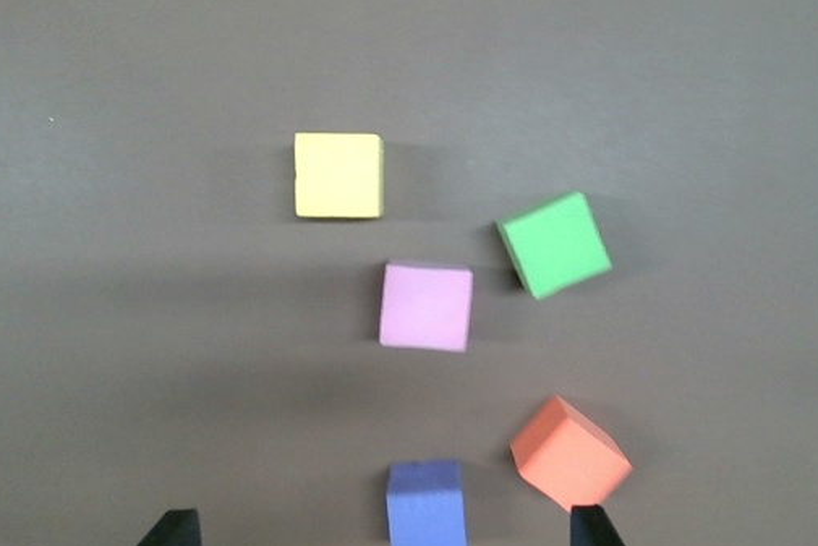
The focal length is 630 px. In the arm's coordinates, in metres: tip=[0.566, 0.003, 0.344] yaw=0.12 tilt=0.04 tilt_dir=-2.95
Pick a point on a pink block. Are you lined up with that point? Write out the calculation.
Pink block: pixel (426, 300)
Spot straight below the gripper: (424, 320)
Gap right in the image ≈ 0.002 m
Gap up in the image ≈ 0.014 m
Image right, in the arm's axes = (cos(yaw), sin(yaw)) = (cos(0.12), sin(0.12)) = (0.993, 0.120)
Image up, in the arm's axes = (-sin(yaw), cos(yaw)) = (-0.120, 0.993)
Move = gap right × image right + gap up × image up = 0.002 × (0.993, 0.120) + 0.014 × (-0.120, 0.993) = (0.000, 0.014) m
Target = tip + move = (0.566, 0.003) + (0.000, 0.014) = (0.566, 0.017) m
Length of the move = √(0.000² + 0.014²) = 0.014 m
Lined up (within 0.02 m)? 0.014 < 0.02, so yes
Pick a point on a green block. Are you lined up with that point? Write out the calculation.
Green block: pixel (551, 242)
Spot straight below the gripper: (424, 320)
Gap right in the image ≈ 0.091 m
Gap up in the image ≈ 0.055 m
Image right, in the arm's axes = (cos(yaw), sin(yaw)) = (cos(0.12), sin(0.12)) = (0.993, 0.120)
Image up, in the arm's axes = (-sin(yaw), cos(yaw)) = (-0.120, 0.993)
Move = gap right × image right + gap up × image up = 0.091 × (0.993, 0.120) + 0.055 × (-0.120, 0.993) = (0.084, 0.066) m
Target = tip + move = (0.566, 0.003) + (0.084, 0.066) = (0.650, 0.069) m
Length of the move = √(0.084² + 0.066²) = 0.107 m
Lined up (within 0.02 m)? 0.107 ≥ 0.02, so no
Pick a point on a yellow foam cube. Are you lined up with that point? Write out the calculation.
Yellow foam cube: pixel (339, 174)
Spot straight below the gripper: (424, 320)
Gap right in the image ≈ -0.057 m
Gap up in the image ≈ 0.105 m
Image right, in the arm's axes = (cos(yaw), sin(yaw)) = (cos(0.12), sin(0.12)) = (0.993, 0.120)
Image up, in the arm's axes = (-sin(yaw), cos(yaw)) = (-0.120, 0.993)
Move = gap right × image right + gap up × image up = -0.057 × (0.993, 0.120) + 0.105 × (-0.120, 0.993) = (-0.069, 0.097) m
Target = tip + move = (0.566, 0.003) + (-0.069, 0.097) = (0.497, 0.100) m
Length of the move = √((-0.069)² + 0.097²) = 0.119 m
Lined up (within 0.02 m)? 0.119 ≥ 0.02, so no
